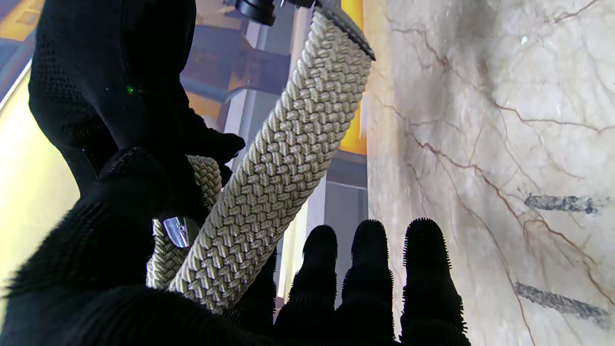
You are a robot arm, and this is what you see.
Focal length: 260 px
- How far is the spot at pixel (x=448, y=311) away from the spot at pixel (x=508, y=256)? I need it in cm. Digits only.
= 12.0
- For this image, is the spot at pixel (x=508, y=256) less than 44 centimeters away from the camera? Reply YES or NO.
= YES
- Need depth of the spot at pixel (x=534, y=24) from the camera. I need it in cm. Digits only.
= 17.1
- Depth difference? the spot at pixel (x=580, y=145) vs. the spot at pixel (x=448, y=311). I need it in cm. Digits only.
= 4.3
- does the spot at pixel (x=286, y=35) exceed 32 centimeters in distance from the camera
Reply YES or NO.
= YES
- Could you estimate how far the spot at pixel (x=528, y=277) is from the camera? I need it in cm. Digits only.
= 16.0
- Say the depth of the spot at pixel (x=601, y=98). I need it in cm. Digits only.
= 12.9
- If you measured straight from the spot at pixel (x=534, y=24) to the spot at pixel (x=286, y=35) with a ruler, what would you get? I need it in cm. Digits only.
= 52.2
